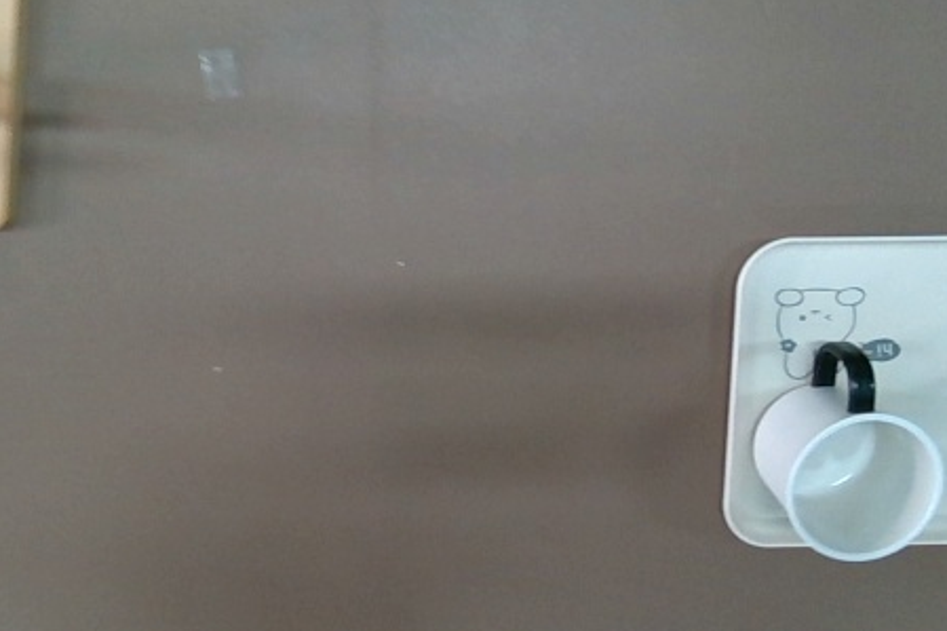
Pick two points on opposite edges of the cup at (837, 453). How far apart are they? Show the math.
Real size ≈ 11.7 cm
Endpoints: (789, 391), (908, 542)
Apparent size = √((908 - 789)² + (542 - 391)²) = 192 px
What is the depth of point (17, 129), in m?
0.52
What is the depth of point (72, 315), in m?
0.55
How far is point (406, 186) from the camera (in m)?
0.53
